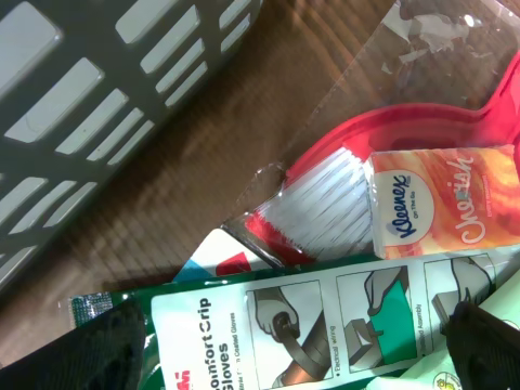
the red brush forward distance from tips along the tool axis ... 108 millimeters
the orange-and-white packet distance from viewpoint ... 174 millimeters
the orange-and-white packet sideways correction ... Right: 75 millimeters
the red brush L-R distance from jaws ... Right: 9 millimeters
